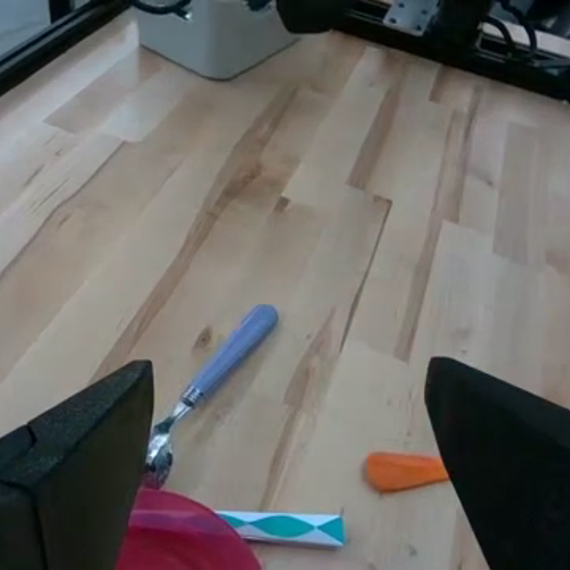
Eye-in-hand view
Along the gripper's pointing direction, how far is the fingertip plane from the blue patterned handle at (260, 322)?
=> Approx. 21.0 cm.
How far left or right should I steer the arm to line up with the blue patterned handle at (260, 322)?
=> Left 0.1 cm.
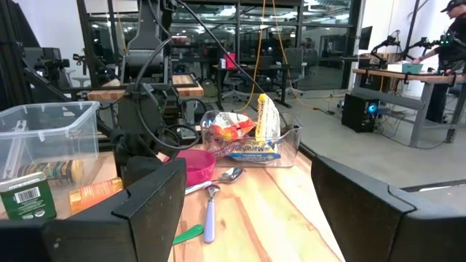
Along the gripper's pointing direction, how far is the fingertip plane from the dark green label?
=> Approx. 21.7 cm.
How far left or right should I steer the arm to line up with the dark green label?
=> Left 33.9 cm.
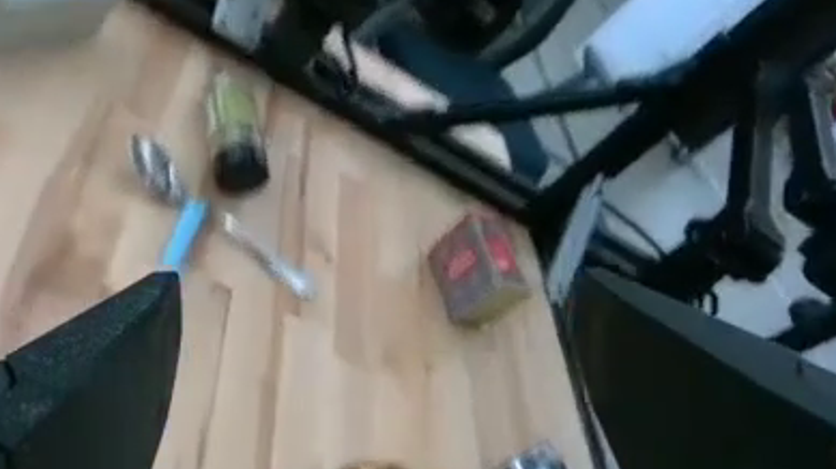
Along the gripper's pointing direction, how far is the fingertip plane from the silver spoon?
=> Approx. 38.7 cm.
How far left or right should I steer the arm to line up with the silver spoon?
=> Left 13.1 cm.
